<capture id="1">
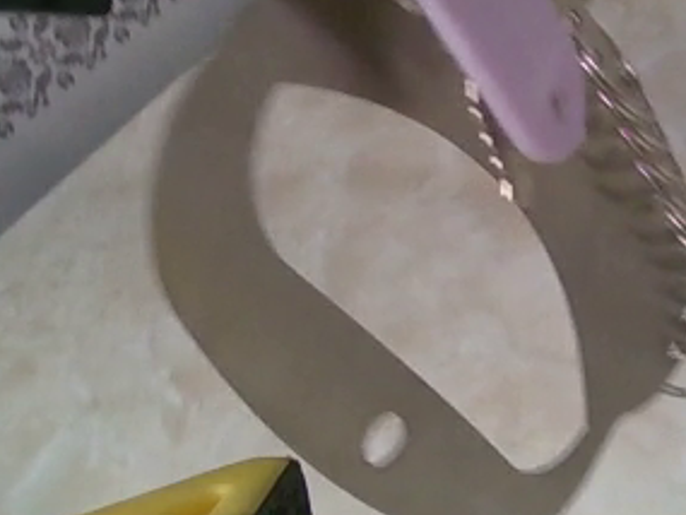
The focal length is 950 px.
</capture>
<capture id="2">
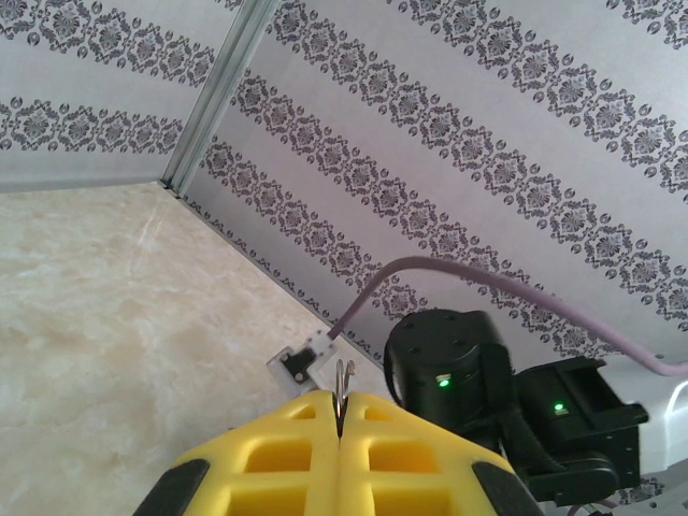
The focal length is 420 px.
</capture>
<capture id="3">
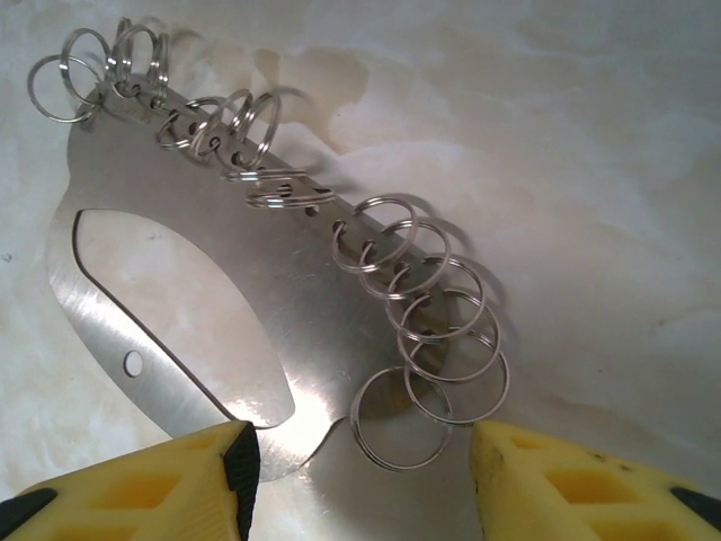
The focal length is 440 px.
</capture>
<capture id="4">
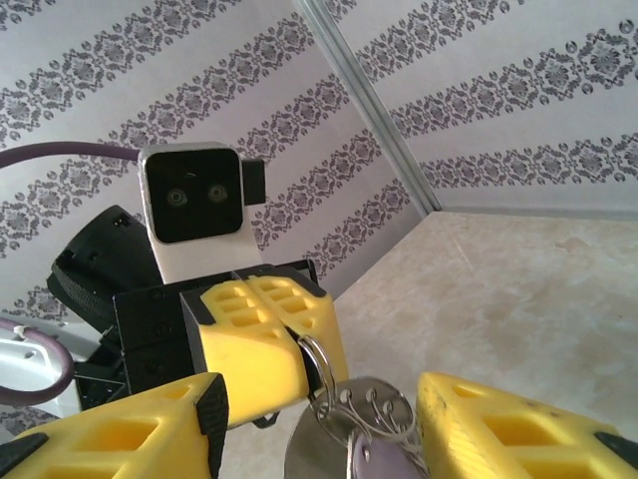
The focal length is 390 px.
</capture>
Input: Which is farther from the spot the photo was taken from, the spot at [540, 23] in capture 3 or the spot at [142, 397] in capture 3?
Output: the spot at [142, 397] in capture 3
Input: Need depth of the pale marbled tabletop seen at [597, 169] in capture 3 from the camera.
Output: 0.098 m
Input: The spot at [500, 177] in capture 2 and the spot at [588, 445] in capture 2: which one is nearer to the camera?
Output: the spot at [588, 445] in capture 2
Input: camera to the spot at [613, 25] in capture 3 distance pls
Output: 0.101 m
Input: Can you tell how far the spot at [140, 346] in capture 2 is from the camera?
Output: 0.436 m
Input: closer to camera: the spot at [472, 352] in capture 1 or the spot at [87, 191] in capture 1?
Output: the spot at [472, 352] in capture 1
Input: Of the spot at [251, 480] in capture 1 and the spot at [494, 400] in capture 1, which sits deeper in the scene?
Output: the spot at [494, 400] in capture 1
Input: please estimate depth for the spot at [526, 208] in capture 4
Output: 0.694 m
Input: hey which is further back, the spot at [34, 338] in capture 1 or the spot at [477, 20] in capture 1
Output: the spot at [34, 338] in capture 1
